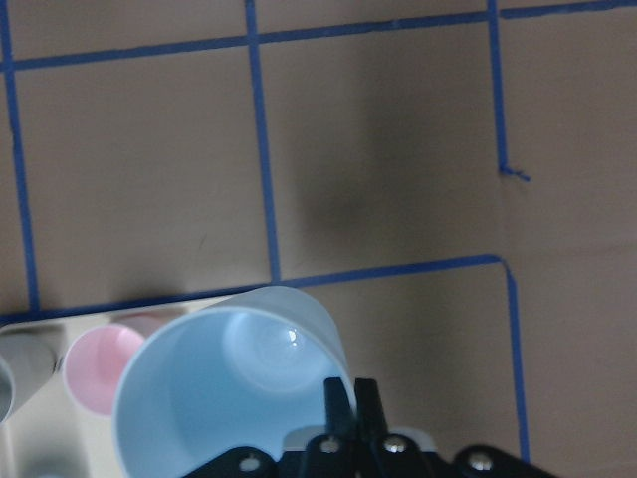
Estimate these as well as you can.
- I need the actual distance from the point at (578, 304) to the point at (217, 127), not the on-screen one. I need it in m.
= 0.414
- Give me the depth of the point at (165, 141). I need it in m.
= 0.457
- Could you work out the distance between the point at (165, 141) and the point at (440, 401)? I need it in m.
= 0.385
